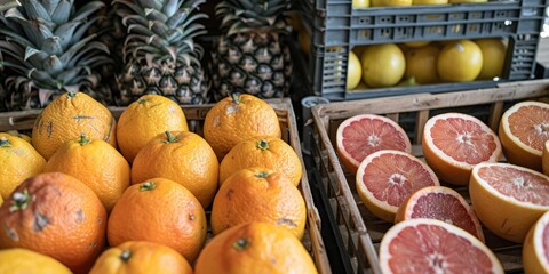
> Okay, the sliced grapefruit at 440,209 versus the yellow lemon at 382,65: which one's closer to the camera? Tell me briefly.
Looks like the sliced grapefruit.
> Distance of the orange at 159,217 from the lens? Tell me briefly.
I'd say 737 mm.
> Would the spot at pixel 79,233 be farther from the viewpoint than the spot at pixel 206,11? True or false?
False.
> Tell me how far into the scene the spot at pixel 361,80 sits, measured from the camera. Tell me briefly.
Somewhere near 1160 mm.
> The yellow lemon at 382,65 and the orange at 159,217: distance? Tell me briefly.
488 mm or so.
